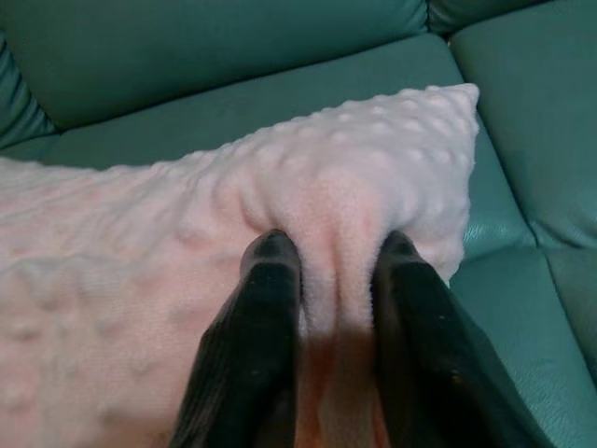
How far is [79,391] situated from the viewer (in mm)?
108

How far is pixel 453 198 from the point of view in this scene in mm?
135

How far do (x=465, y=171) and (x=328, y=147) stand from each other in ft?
0.215

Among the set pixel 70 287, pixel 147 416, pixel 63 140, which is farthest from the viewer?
pixel 63 140

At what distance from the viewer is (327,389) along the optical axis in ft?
0.275

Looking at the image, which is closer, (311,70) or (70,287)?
(70,287)

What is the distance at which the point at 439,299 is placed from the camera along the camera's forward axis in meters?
0.066

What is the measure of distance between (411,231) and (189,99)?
42.7cm

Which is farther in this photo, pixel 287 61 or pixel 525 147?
pixel 287 61

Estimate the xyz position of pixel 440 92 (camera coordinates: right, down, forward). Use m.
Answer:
(0.076, -0.067, 0.195)

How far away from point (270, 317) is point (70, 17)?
21.09 inches

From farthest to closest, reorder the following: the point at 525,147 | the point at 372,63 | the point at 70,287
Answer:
the point at 372,63
the point at 525,147
the point at 70,287

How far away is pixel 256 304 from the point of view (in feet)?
0.214

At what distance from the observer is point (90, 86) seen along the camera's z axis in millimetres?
487

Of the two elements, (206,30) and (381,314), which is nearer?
(381,314)

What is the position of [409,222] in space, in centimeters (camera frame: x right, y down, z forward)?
(3.1, 0.1, 10.3)

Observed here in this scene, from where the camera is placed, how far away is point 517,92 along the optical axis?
0.316 metres

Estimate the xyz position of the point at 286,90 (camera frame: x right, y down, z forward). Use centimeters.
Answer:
(-1.0, -14.6, 41.8)

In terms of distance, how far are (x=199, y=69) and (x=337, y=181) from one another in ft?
1.370

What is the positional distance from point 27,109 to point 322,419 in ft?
2.078

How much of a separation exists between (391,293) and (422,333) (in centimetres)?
1.0

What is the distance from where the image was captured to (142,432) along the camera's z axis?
95mm

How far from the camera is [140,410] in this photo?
0.323 ft
